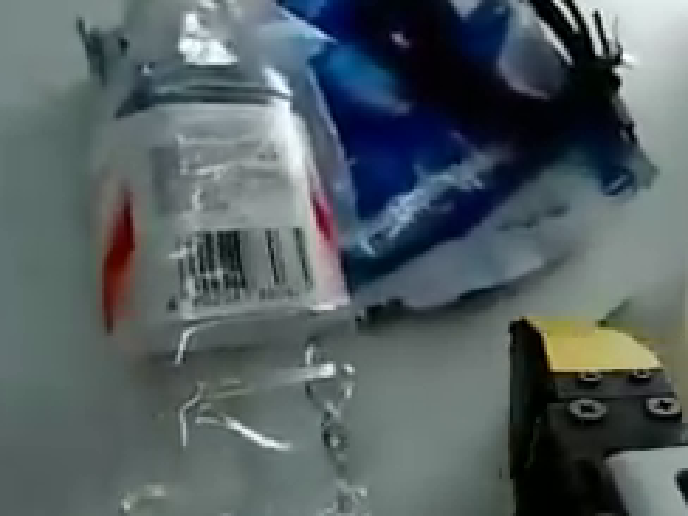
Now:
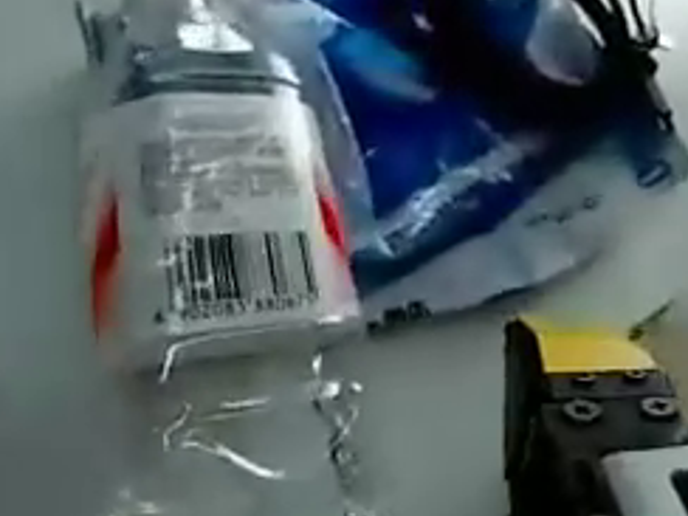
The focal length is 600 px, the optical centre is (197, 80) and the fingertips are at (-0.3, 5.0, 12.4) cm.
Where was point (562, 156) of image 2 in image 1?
[531, 165]
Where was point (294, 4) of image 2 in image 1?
[284, 22]
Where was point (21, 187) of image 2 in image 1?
[23, 192]
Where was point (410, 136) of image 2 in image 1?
[389, 145]
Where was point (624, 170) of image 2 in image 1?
[590, 179]
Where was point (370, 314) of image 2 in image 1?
[357, 308]
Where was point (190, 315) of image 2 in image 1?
[201, 303]
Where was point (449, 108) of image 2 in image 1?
[425, 120]
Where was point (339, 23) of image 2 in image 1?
[326, 41]
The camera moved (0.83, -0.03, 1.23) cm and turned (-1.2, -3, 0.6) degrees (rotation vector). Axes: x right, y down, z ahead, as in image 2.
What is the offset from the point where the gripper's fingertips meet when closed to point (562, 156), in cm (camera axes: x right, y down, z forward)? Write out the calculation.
Match in image 1: (531, 165)
Lens distortion: too large to triangulate
Estimated depth ≈ 17.9 cm
Right of the camera ≈ 12.7 cm
Down from the camera ≈ 2.6 cm
Offset = (right, down, depth) − fingertips = (12.7, 2.6, 17.9) − (-0.3, 5.0, 12.4) = (13.0, -2.4, 5.5) cm
Would closing now pinch that exact spot? no
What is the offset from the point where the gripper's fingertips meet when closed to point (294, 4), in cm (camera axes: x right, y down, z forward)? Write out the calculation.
Match in image 1: (284, 22)
Lens distortion: small
With the camera's turn undone = (284, 22) rotated by (1.2, 3, -0.6) degrees = (316, 8)
Shift in x = 316 − 294 = 22 px
Pixels from centre = 316 − 197 = 119 px
Depth = (focal length × move right − pixels from centre × move ahead) / shift = (600 × 0.83 − 119 × 1.23) / 22 = (498 − 146.37) / 22 = 351.63 / 22 = 16.0 cm
Right of the camera = (x − centre x) × depth / focal length = (294 − 197) × 16.0 / 600 = 2.6 cm
Down from the camera = (y − centre y) × depth / focal length = (4 − 80) × 16.0 / 600 = -2.0 cm
Offset = (right, down, depth) − fingertips = (2.6, -2.0, 16.0) − (-0.3, 5.0, 12.4) = (2.9, -7.0, 3.6) cm
Would closing now pinch that exact spot? no
